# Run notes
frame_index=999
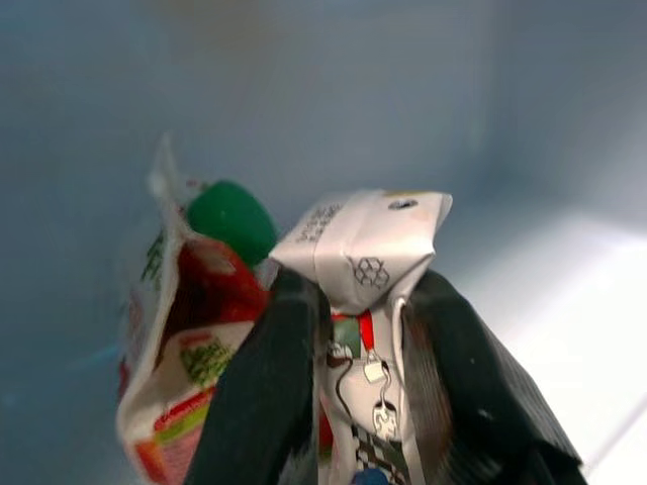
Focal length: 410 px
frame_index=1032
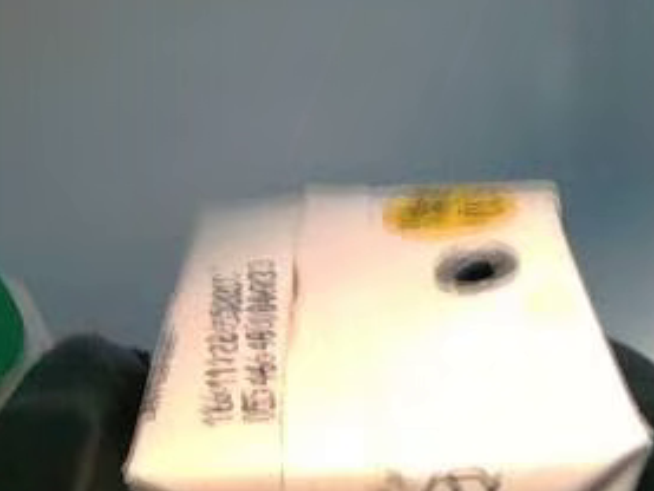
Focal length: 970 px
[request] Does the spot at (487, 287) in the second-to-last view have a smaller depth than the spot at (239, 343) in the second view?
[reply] no
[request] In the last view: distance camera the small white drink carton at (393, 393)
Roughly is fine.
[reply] 3 in
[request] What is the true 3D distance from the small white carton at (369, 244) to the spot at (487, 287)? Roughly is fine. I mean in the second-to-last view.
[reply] 7 in
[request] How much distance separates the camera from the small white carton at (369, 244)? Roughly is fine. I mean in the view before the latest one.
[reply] 3 in
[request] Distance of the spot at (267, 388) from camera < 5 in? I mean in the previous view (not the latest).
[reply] yes
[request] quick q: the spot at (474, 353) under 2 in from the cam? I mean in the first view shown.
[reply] no
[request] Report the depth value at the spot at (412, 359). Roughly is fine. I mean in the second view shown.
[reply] 3 in
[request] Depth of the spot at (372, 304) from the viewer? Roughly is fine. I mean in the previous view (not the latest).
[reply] 3 in
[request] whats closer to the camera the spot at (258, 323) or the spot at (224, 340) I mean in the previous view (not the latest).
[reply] the spot at (258, 323)
